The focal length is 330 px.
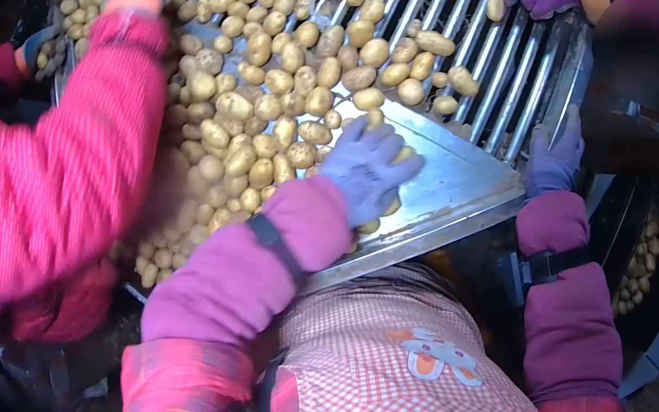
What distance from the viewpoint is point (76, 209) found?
0.680 feet

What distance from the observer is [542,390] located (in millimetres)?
245

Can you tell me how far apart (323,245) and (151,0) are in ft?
1.162

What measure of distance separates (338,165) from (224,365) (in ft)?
0.784

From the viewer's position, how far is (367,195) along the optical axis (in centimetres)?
36.2

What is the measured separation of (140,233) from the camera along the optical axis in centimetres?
50.3

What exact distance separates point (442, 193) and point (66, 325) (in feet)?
2.235

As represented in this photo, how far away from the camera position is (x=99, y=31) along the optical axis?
0.261 m

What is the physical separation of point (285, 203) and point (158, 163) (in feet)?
0.903

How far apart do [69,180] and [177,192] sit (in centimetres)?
27.4

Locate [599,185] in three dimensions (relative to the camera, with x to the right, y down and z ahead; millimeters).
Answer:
(785, -69, 734)

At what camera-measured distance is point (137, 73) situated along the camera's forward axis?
0.269 metres

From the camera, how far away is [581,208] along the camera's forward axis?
12.05 inches

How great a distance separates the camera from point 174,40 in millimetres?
442

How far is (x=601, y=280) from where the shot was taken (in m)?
0.271

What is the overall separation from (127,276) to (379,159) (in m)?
0.598

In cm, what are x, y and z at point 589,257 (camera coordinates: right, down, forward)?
(64.9, 11.9, 63.9)

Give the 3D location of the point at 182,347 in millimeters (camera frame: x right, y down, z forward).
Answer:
(-113, 109, 223)
